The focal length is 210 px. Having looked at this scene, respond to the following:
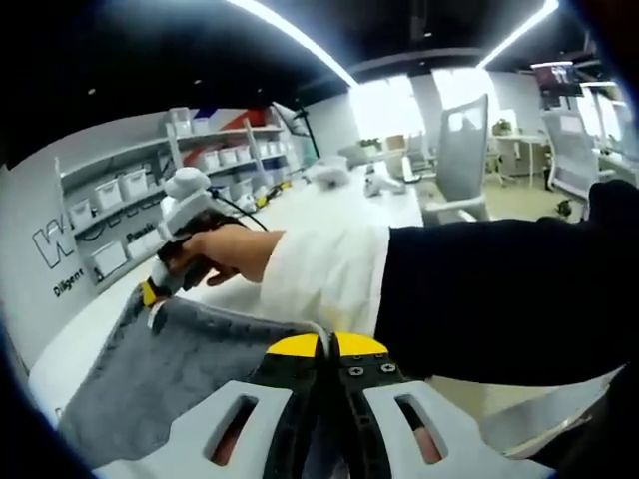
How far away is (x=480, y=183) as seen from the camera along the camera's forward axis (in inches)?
20.27

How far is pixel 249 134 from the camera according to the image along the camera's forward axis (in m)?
3.147

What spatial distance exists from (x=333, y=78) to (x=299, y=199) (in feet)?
16.027

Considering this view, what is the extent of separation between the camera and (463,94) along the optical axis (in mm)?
3388

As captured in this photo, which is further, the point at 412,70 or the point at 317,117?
the point at 317,117

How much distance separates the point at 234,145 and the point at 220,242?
13.531ft

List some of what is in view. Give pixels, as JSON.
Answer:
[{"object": "white table", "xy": [329, 204]}, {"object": "grey towel", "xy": [165, 369]}]

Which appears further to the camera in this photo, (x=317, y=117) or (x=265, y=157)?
(x=317, y=117)

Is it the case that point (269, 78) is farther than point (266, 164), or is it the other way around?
point (266, 164)

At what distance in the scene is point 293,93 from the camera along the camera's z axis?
4.285 m

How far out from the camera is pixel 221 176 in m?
3.403

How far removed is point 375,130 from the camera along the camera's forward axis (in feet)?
15.968

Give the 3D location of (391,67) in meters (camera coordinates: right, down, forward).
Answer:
(1.733, -4.277, 3.781)

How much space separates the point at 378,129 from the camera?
4.825 m

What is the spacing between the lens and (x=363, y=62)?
3.462 m

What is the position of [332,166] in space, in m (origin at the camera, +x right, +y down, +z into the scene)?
(0.044, -0.308, 0.866)

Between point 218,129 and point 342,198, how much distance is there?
387.0cm

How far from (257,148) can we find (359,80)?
349.2 centimetres
